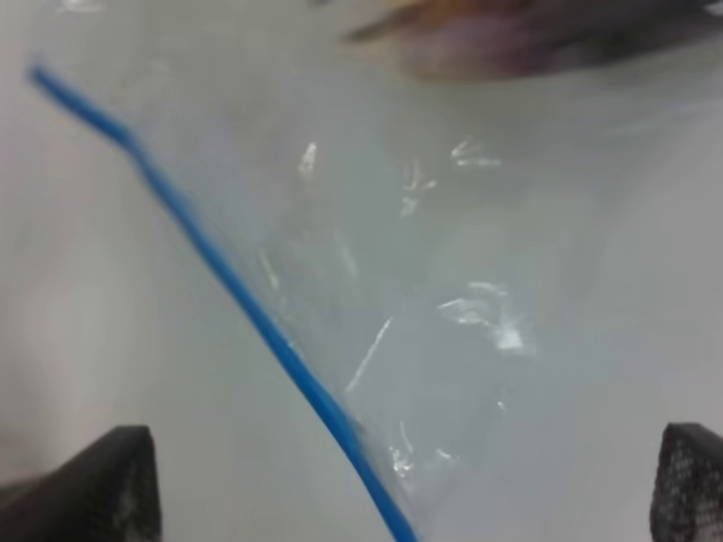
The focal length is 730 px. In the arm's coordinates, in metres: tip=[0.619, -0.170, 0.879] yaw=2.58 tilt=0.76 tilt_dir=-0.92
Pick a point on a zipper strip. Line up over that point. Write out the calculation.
Zipper strip: at (241, 300)
Where the gripper would land: (692, 332)
Gap right in the image ≈ -0.215 m
Gap up in the image ≈ -0.016 m (measured in the arm's xy plane; from this camera angle, the point appears above the landing spot)
Image right, in the arm's axes = (cos(yaw), sin(yaw)) = (cos(2.58), sin(2.58)) = (-0.846, 0.533)
Image up, in the arm's axes = (-sin(yaw), cos(yaw)) = (-0.533, -0.846)
Move = gap right × image right + gap up × image up = -0.215 × (-0.846, 0.533) + (-0.016) × (-0.533, -0.846) = (0.190, -0.101) m
Goal = tip + move = (0.619, -0.170) + (0.190, -0.101) = (0.809, -0.271) m
Distance to move = √(0.190² + (-0.101)²) = 0.215 m
Lined up already (within 0.02 m)? 0.215 ≥ 0.02, so no
